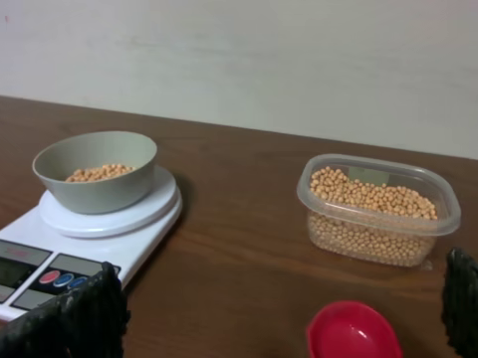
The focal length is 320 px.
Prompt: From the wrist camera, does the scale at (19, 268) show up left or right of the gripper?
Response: left

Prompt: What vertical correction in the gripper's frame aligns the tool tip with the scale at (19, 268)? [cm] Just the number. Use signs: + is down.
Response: 12.2

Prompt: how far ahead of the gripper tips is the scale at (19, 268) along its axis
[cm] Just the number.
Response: 15.4

